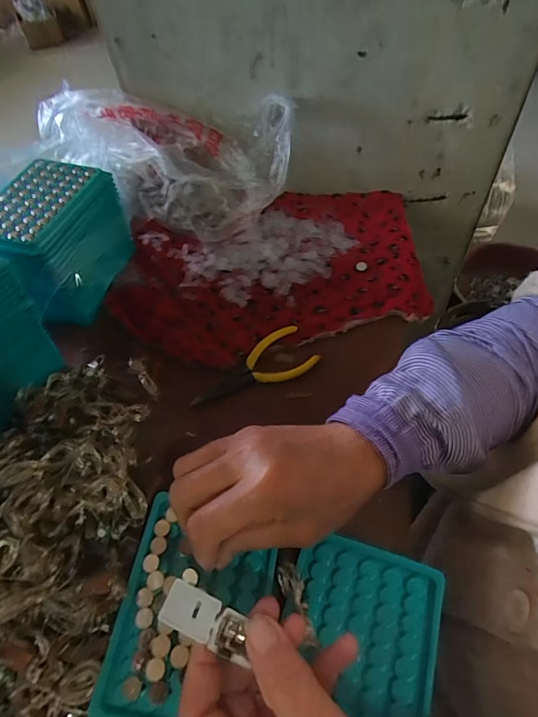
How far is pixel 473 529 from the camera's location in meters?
0.325

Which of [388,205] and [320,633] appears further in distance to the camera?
[388,205]

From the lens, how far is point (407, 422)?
0.904 feet

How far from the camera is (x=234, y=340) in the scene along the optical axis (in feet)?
1.334

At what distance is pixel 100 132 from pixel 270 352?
0.344 meters

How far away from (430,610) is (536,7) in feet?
1.730

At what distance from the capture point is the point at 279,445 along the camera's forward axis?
0.828ft

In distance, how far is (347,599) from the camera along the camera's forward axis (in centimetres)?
27.6

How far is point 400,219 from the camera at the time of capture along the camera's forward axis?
50.2cm

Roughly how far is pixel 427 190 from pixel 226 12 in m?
0.300

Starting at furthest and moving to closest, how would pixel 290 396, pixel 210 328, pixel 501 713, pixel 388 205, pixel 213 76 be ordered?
pixel 388 205 > pixel 213 76 > pixel 210 328 > pixel 290 396 > pixel 501 713

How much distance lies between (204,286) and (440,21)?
33.2cm

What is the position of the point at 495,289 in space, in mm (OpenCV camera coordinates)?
(762, -232, 1395)

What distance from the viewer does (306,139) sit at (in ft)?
1.600

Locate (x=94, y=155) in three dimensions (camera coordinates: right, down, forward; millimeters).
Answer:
(-207, -241, 493)

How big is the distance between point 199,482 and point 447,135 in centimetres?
46.7

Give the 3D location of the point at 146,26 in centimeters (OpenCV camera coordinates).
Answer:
(-12.9, -34.9, 43.7)

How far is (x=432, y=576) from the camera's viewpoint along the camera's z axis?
0.908 feet

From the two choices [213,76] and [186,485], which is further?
[213,76]

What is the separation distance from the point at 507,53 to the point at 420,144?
0.355 ft

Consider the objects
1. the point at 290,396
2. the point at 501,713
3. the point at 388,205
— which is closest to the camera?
the point at 501,713

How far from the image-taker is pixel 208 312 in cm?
43.2

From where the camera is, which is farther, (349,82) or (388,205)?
(388,205)
